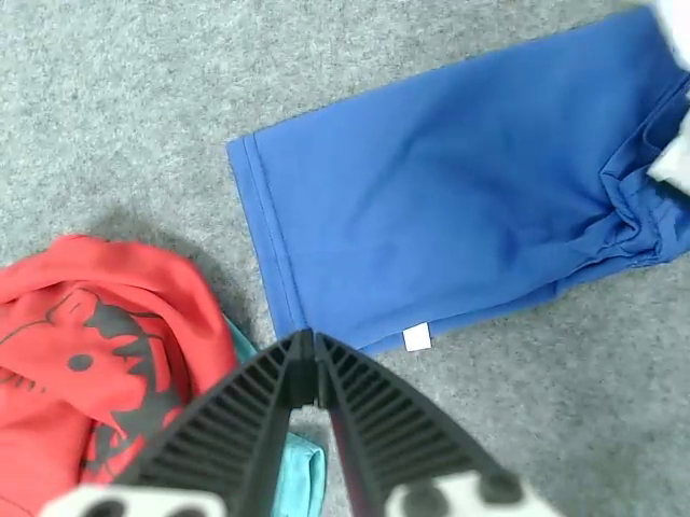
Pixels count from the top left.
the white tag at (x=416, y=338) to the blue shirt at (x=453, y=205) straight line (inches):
3.1
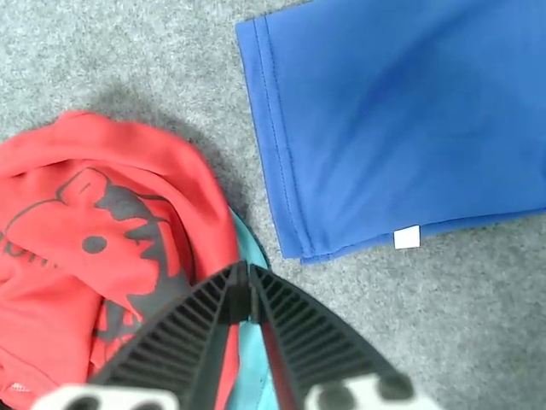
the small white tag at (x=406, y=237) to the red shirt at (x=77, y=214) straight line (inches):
7.2
